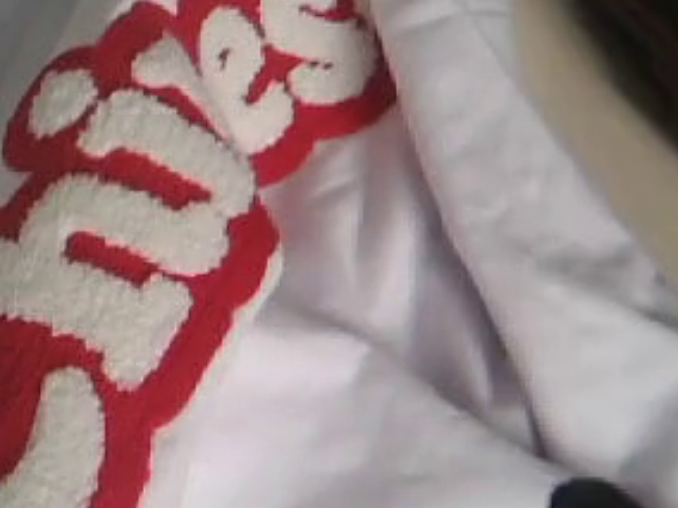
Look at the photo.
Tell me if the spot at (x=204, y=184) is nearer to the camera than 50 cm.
Yep
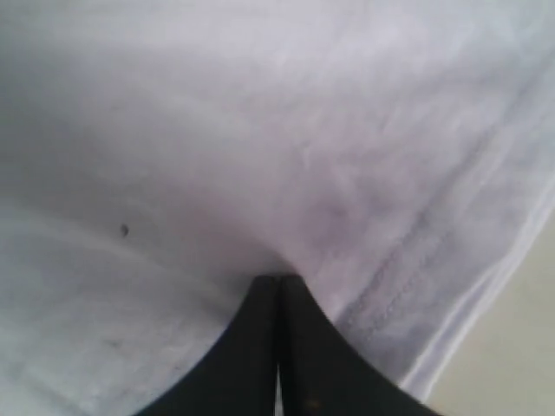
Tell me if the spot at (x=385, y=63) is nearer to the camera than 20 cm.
Yep
